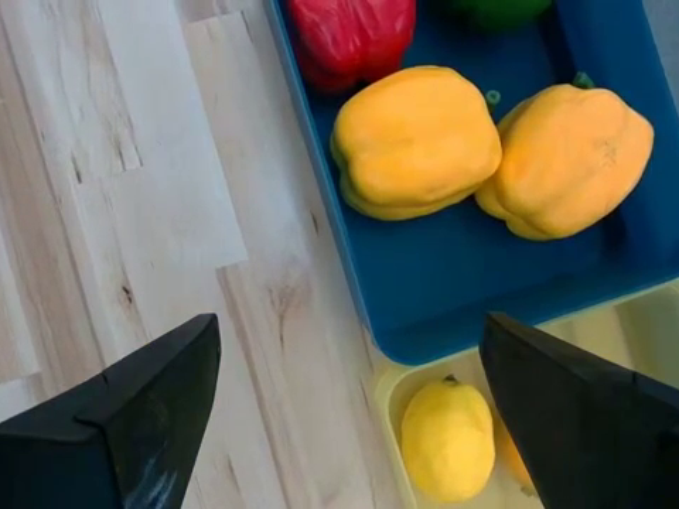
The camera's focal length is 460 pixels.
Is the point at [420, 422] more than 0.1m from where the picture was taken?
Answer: yes
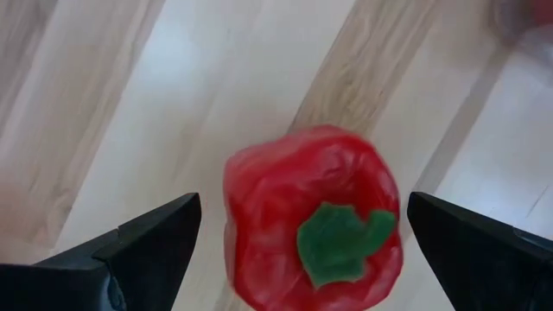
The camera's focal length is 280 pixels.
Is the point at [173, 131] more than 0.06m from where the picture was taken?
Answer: yes
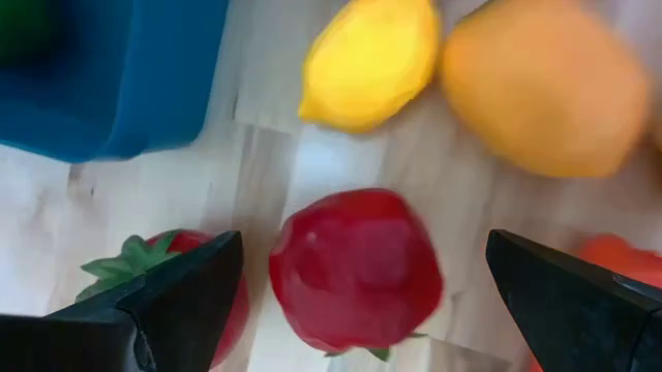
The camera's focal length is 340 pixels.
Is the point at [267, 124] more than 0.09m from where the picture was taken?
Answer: yes
